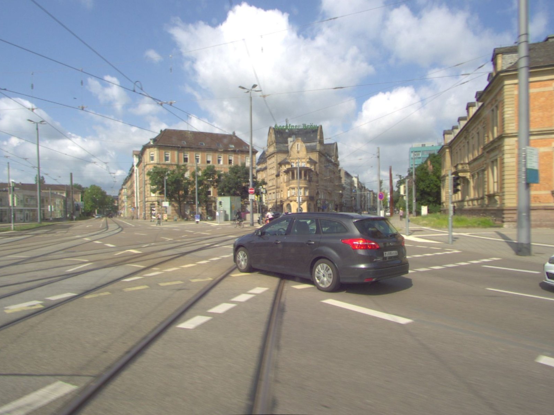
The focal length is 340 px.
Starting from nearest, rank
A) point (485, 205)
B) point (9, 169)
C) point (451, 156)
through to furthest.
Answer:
point (485, 205) < point (451, 156) < point (9, 169)

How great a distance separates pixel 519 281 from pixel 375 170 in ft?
87.6

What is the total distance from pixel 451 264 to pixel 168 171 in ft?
229

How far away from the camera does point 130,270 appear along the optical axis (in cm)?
884

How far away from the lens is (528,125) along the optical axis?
2454 cm

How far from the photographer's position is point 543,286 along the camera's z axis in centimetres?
734

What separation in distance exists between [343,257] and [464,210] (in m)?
41.9

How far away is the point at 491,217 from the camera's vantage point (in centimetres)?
2778

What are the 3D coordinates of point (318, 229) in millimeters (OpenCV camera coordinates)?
(915, 475, 7555)

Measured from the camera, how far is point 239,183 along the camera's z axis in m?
69.0

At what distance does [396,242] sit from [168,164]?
2832 inches

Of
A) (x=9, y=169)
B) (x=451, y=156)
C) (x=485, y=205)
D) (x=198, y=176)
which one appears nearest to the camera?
(x=485, y=205)

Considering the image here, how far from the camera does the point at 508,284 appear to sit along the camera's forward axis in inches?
293

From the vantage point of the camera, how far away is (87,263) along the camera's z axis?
10190mm

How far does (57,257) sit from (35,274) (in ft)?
11.8

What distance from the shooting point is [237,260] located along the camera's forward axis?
836cm

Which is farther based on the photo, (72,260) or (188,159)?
(188,159)

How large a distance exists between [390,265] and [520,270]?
17.9 feet

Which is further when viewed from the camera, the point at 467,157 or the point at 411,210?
the point at 411,210

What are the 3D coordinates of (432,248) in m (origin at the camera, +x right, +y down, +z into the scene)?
(6.69, 1.71, 14.83)

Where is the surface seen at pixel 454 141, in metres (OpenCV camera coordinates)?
(24.82, -8.87, 48.55)

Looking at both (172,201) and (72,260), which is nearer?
(72,260)

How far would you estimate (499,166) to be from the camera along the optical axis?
2531 cm
